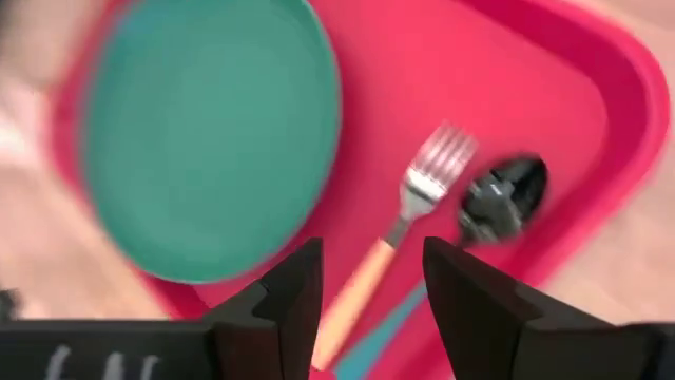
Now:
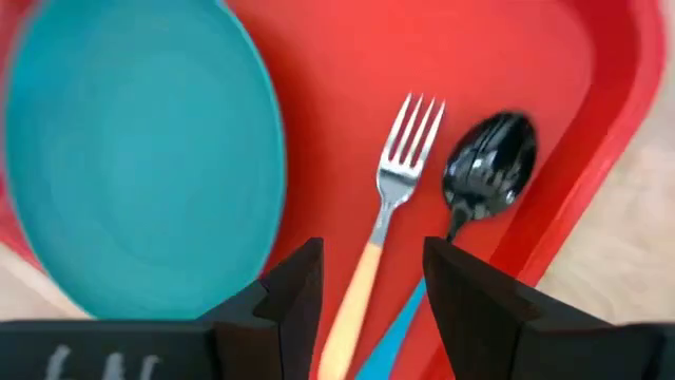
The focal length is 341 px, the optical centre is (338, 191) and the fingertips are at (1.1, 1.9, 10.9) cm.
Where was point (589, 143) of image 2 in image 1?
[590, 193]
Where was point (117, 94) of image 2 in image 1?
[197, 63]
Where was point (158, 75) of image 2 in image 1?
[237, 56]
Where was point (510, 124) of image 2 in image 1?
[528, 162]
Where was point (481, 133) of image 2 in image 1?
[502, 166]
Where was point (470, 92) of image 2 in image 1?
[498, 132]
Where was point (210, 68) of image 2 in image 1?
[283, 61]
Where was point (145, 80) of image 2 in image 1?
[224, 57]
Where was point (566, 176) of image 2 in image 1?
[567, 218]
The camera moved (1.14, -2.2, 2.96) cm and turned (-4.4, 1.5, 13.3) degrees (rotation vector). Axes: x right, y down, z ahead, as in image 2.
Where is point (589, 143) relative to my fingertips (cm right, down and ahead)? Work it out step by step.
Same point in image 1: (590, 193)
Lens distortion: small
Without the rotation = (590, 193) rotated by (4.4, -1.5, -13.3) degrees = (569, 111)
Parallax in y = 111 - 143 = -32 px
Pixels from centre = 111 - 191 = -80 px
Depth = (focal length * move down - pixels from centre * move ahead) / parallax = (341 * (-2.2) - (-80) * 2.96) / (-32) = (-750.2 - (-236.8)) / (-32) = -513.4 / (-32) = 16.0 cm
Right of the camera = (x - centre x) * depth / focal length = (589 - 338) * 16.0 / 341 = 11.8 cm
Down from the camera = (y - centre y) * depth / focal length = (143 - 191) * 16.0 / 341 = -2.3 cm
Offset = (right, down, depth) - fingertips = (11.8, -2.3, 16.0) - (1.1, 1.9, 10.9) = (10.7, -4.2, 5.1) cm
Is that point where the fingertips would close? no
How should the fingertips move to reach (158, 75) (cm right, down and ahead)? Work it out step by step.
Same point in image 1: (237, 56)
Lens distortion: small
Without the rotation = (237, 56) rotated by (4.4, -1.5, -13.3) degrees = (191, 53)
Parallax in x = 191 - 158 = 33 px
Pixels from centre = 191 - 338 = -147 px
Depth = (focal length * move right - pixels from centre * move ahead) / parallax = (341 * 1.14 - (-147) * 2.96) / 33 = (388.74 - (-435.12)) / 33 = 823.86 / 33 = 25.0 cm
Right of the camera = (x - centre x) * depth / focal length = (158 - 338) * 25.0 / 341 = -13.2 cm
Down from the camera = (y - centre y) * depth / focal length = (75 - 191) * 25.0 / 341 = -8.5 cm
Offset = (right, down, depth) - fingertips = (-13.2, -8.5, 25.0) - (1.1, 1.9, 10.9) = (-14.3, -10.4, 14.1) cm
Is that point where the fingertips would close? no
